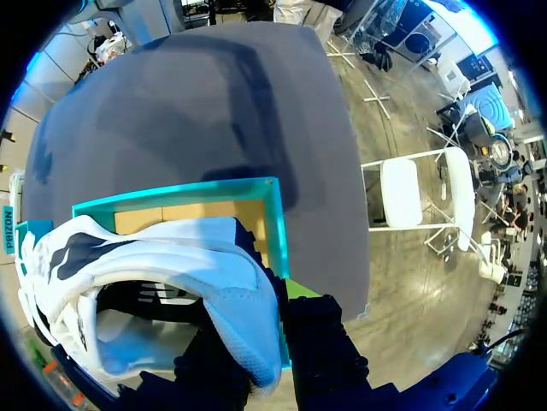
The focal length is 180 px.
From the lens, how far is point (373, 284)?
1226 mm

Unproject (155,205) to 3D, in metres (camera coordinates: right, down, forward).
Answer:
(-0.226, -0.008, 0.300)

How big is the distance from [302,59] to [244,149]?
353 millimetres

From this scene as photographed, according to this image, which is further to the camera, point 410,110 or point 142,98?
point 410,110

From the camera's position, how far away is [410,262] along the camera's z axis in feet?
4.258

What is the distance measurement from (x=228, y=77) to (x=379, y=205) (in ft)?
4.368

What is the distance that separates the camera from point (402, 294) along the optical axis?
1.277 metres

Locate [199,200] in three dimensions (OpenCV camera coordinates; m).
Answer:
(-0.129, -0.016, 0.305)

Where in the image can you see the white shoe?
(171, 274)

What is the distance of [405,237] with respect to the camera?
128.8 cm

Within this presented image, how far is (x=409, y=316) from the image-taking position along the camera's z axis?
1293 millimetres

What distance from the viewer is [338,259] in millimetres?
374

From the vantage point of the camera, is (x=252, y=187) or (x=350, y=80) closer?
(x=252, y=187)

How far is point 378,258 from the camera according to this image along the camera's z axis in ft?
4.057

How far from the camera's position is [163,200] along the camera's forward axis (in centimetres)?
25.6

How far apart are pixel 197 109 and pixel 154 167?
16.4 centimetres

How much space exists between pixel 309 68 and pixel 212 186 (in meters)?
0.451

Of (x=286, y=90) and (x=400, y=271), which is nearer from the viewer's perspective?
(x=286, y=90)
